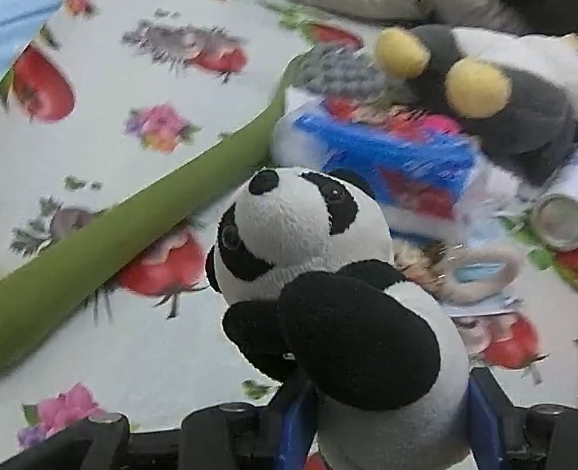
The spot at (7, 249) sits deeper in the scene than the spot at (4, 434), by 7.2 centimeters.
The spot at (116, 322) is at a depth of 32.9 centimeters.
The distance between the camera and the spot at (344, 174) comes out to 42.7 centimeters.
Between the spot at (395, 51) and the spot at (252, 254), the one that comes first in depth is the spot at (252, 254).
